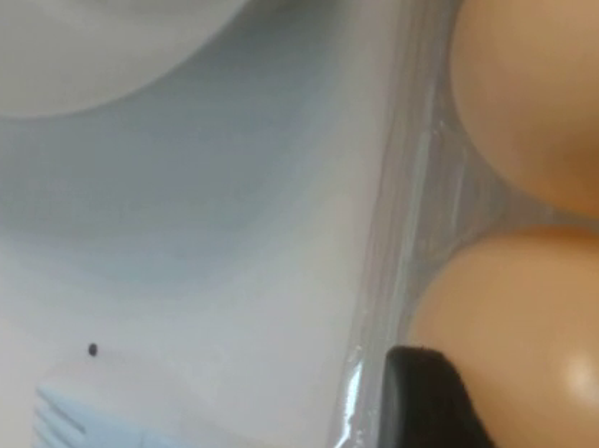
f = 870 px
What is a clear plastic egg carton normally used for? Holding and protecting eggs
Check: the point located at column 385, row 240 nearer than 38 centimeters to camera? yes
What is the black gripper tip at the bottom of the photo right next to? The lower egg
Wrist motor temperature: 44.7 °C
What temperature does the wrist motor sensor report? The wrist motor sensor reports 44.7 °C.
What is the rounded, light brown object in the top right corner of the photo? It is an egg.
